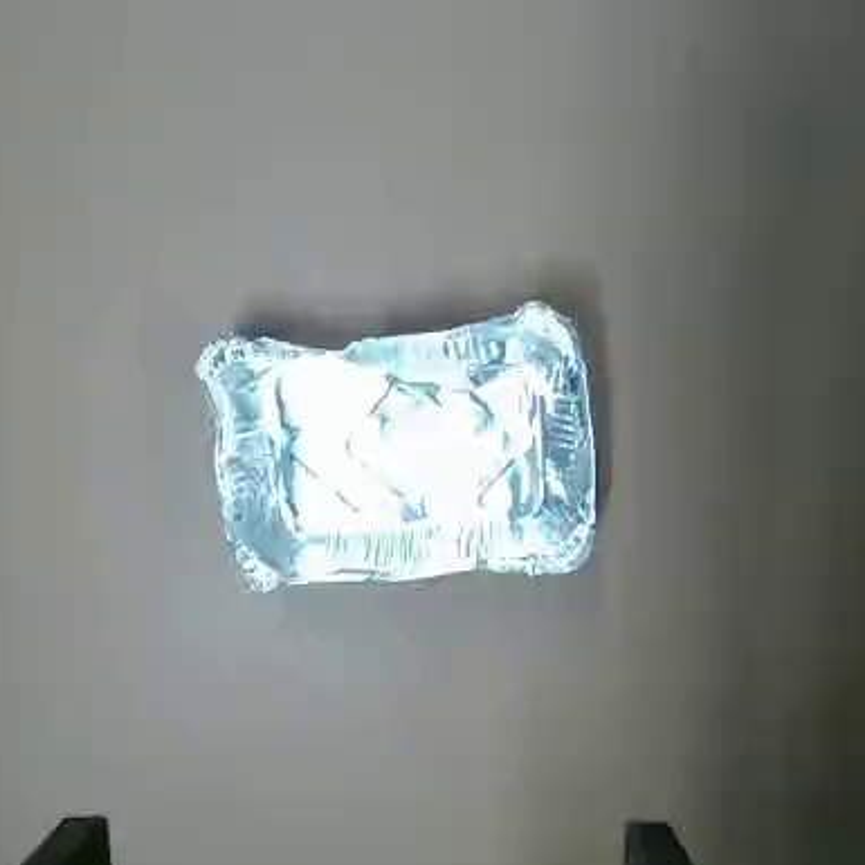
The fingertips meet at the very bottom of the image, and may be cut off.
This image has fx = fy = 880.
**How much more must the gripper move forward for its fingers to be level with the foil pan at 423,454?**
40.1 centimeters

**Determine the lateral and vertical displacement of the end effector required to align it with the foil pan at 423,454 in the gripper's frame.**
0.4 centimeters to the right, 6.1 centimeters up

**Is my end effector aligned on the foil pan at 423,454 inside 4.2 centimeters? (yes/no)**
No

